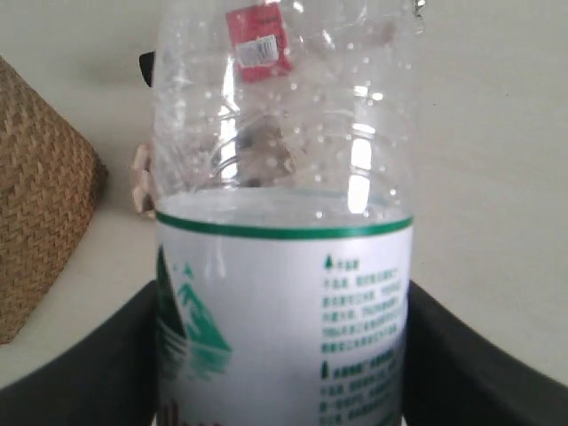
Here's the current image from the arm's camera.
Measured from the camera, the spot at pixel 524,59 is 381 mm away.
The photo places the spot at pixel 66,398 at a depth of 66 mm.
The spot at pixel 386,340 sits 85 mm from the camera.
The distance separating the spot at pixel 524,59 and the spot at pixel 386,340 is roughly 380 mm.
